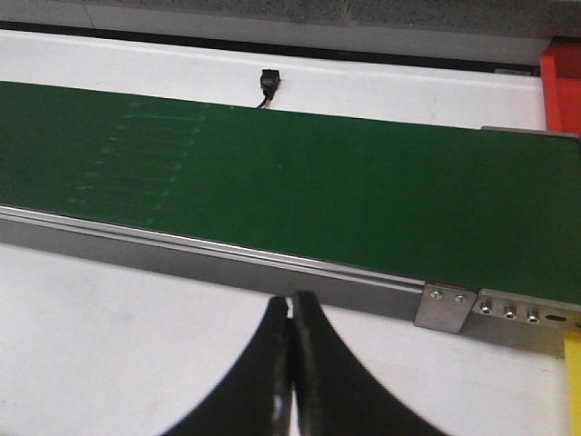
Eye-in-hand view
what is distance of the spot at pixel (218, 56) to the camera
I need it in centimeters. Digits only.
58
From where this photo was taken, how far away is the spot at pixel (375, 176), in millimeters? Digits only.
351
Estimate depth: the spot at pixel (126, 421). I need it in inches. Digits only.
13
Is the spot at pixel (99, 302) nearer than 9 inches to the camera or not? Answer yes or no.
no
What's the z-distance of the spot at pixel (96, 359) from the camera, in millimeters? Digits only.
358
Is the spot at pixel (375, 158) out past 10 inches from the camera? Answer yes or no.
yes
